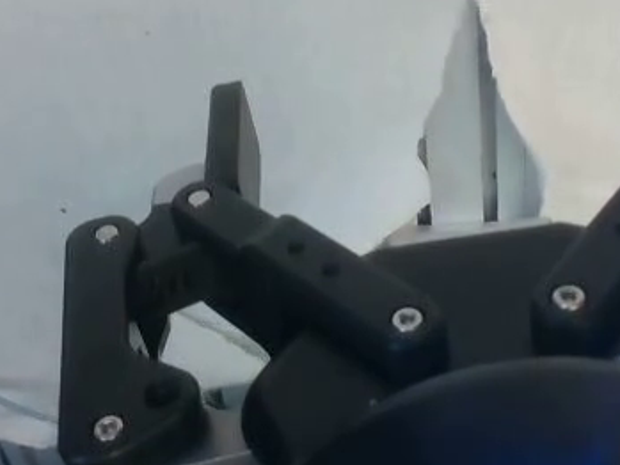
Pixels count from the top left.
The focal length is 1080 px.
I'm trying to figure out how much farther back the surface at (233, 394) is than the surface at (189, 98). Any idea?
about 145 mm
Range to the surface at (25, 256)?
about 693 mm
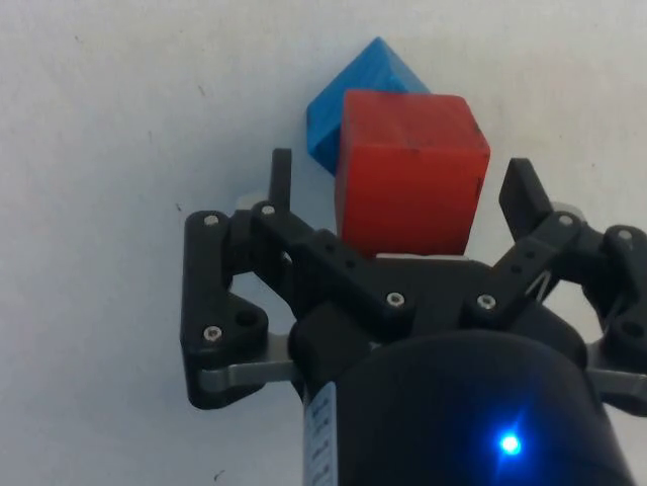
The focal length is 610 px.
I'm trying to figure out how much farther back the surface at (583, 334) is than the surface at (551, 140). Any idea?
about 86 mm
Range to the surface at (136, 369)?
about 411 mm
